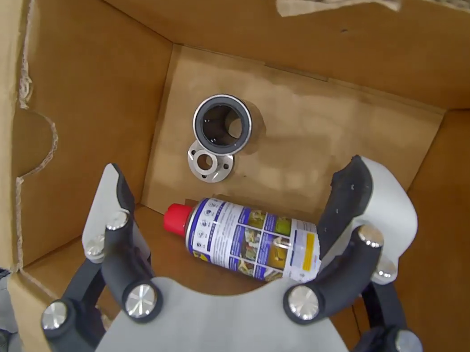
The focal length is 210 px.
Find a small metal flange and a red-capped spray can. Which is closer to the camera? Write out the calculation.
Small metal flange: pixel (209, 160), depth ≈ 25.2 cm
Red-capped spray can: pixel (248, 241), depth ≈ 19.4 cm
Depths: 19.4 < 25.2
Closer to the camera: red-capped spray can
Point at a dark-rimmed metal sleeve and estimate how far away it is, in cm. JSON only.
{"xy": [223, 130], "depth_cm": 22.6}
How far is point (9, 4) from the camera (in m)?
0.11
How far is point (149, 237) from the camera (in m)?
0.24
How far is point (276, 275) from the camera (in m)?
0.19
